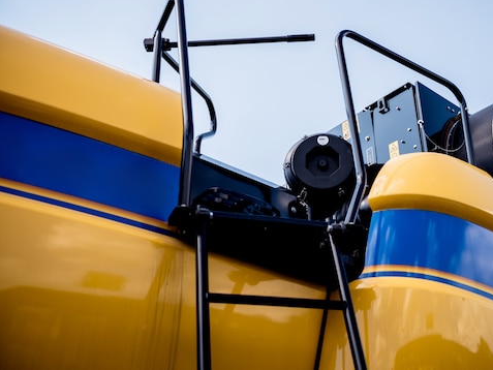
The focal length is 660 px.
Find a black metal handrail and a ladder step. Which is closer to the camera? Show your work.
Black metal handrail: pixel (352, 115), depth ≈ 262.5 cm
Ladder step: pixel (276, 301), depth ≈ 204.9 cm
Compare the depths: 204.9 < 262.5
Answer: ladder step
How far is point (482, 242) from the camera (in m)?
2.483
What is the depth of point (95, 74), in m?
2.175
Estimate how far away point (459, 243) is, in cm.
241.0
